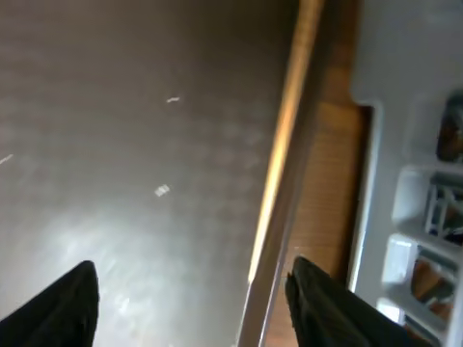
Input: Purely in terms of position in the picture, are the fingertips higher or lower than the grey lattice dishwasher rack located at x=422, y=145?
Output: Lower.
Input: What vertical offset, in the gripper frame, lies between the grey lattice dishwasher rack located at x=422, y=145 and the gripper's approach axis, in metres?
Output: Up 0.015 metres.
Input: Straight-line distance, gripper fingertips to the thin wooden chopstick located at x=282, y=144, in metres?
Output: Around 0.151 metres.
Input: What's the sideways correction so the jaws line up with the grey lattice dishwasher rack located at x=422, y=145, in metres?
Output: Right 0.125 metres.
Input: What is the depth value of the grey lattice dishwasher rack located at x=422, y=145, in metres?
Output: Around 0.166 metres.
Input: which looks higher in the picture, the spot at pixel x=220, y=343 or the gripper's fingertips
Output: The gripper's fingertips.
